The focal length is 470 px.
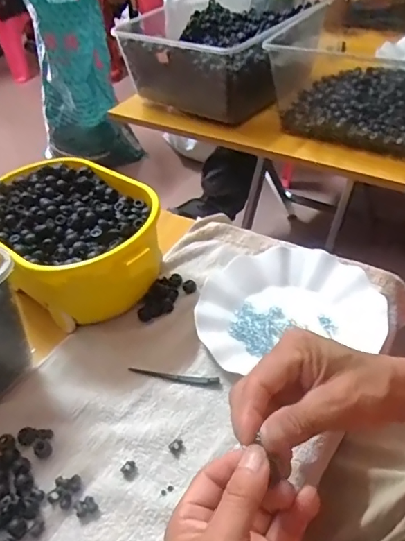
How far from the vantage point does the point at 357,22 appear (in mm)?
1204

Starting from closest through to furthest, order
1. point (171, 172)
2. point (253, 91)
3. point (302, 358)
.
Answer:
point (302, 358) < point (253, 91) < point (171, 172)

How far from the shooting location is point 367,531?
41.1 cm

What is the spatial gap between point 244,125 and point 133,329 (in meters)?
0.480

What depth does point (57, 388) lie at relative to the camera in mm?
457

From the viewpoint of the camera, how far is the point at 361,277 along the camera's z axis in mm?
506

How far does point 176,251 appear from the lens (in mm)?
598

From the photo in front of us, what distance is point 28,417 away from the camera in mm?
439

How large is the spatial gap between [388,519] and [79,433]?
277mm

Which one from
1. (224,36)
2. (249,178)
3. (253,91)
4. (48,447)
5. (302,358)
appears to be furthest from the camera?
(249,178)

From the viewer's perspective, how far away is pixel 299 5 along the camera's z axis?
2.973 feet

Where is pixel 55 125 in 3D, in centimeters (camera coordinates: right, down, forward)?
(-53.0, -52.0, 170.2)

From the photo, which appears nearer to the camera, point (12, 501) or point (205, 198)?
point (12, 501)

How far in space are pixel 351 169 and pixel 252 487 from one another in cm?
57.4

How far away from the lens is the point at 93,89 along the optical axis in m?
1.555

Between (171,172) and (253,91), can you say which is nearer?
(253,91)

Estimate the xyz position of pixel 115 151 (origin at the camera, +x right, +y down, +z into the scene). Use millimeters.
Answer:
(-321, -439, 1758)

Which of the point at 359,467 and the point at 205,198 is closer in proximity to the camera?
the point at 359,467

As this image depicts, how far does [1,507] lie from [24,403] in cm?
10.2

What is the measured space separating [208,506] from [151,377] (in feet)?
0.572

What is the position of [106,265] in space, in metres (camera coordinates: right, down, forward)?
(-0.091, -0.004, 0.449)

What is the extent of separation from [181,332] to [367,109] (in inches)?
19.73

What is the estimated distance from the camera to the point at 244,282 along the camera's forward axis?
531mm
